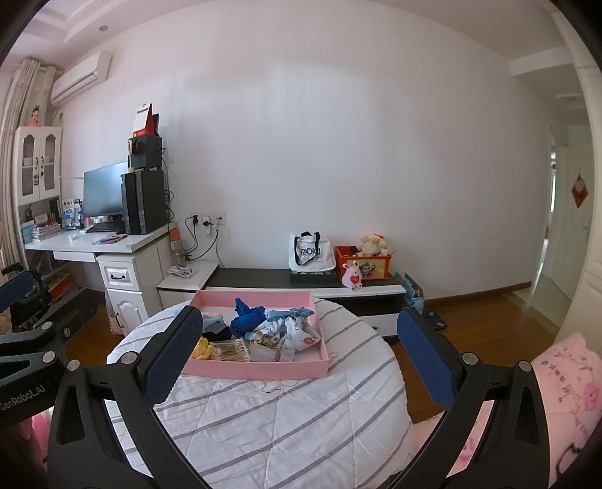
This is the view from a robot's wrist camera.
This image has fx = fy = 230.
What's the camera's distance to the spot at x=111, y=338? Report lengths in meters. Answer: 1.33
Report the depth value at the spot at x=434, y=173. Report lengths in meters. Answer: 1.55
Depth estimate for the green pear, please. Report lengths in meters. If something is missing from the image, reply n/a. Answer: n/a
Give me the depth of the dark blue cloth. Report lengths in meters. If something is missing from the image, reply n/a. Answer: 0.47
